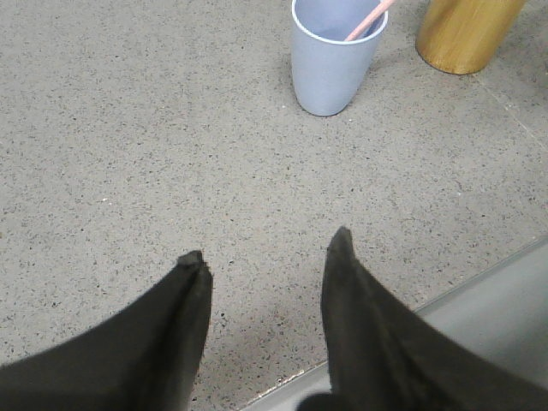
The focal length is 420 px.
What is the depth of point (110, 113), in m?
0.415
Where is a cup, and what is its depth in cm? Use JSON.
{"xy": [330, 66], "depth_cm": 34.4}
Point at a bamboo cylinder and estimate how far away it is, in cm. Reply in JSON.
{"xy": [461, 33], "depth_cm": 41.1}
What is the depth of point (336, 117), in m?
0.419
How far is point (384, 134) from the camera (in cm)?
41.1
